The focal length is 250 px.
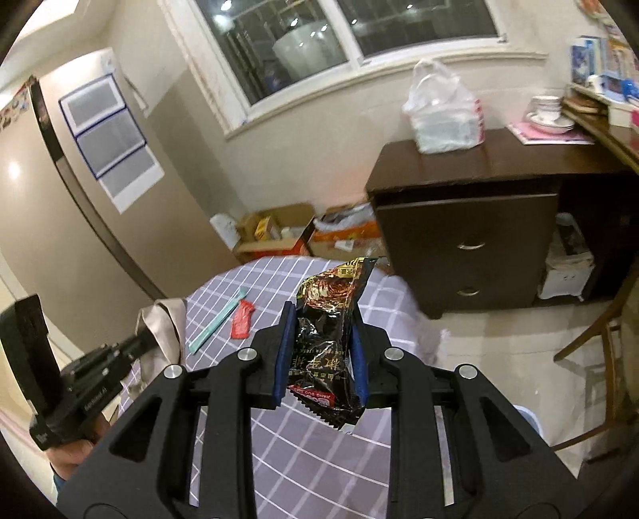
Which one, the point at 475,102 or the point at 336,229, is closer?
the point at 475,102

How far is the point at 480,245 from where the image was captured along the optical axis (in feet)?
2.076

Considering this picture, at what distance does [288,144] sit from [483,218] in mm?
943

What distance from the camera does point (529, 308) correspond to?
0.742 m

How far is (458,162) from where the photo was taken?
0.610 metres

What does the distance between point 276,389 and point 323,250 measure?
3.529 feet

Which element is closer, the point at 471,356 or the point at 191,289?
the point at 471,356

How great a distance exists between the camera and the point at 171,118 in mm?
1252

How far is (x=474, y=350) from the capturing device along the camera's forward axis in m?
0.763

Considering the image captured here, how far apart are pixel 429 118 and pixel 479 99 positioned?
1.022 feet

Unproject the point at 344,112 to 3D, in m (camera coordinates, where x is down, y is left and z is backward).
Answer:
(-0.569, -0.097, -0.935)

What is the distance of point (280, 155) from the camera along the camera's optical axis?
1211 millimetres

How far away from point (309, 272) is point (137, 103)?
3.812 feet

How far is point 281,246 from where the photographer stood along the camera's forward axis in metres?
1.298

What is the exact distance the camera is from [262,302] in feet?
1.287

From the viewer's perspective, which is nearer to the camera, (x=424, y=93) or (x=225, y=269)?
(x=424, y=93)

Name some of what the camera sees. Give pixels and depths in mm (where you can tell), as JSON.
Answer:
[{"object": "white plastic bag", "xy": [443, 112], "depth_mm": 600}, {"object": "dark wooden cabinet", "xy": [471, 236], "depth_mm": 626}, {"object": "wooden chair", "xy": [610, 376]}, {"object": "teal wrapper", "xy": [218, 321], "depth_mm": 395}, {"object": "red wrapper", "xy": [243, 322], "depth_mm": 360}]

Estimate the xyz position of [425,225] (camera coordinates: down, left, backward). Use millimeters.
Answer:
(-62, -301, -670)
